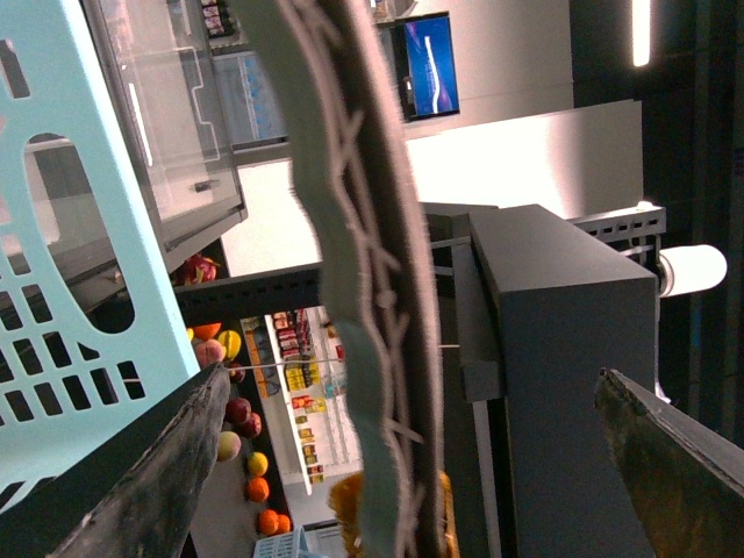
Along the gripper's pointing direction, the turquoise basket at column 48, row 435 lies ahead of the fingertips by 10.5 cm.
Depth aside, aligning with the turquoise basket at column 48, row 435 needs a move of 19.1 cm left and 13.5 cm down.
